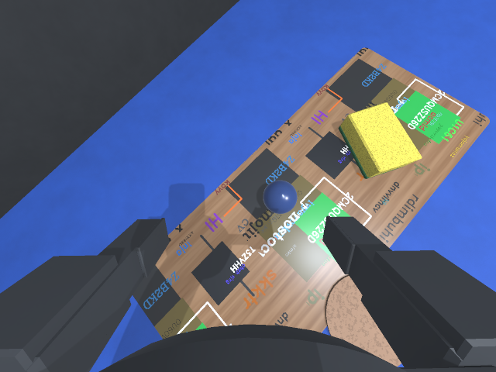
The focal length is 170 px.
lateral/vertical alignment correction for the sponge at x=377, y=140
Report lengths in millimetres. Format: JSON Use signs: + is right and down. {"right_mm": 167, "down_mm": -41}
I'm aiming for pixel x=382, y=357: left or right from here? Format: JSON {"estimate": "right"}
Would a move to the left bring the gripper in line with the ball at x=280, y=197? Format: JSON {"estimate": false}
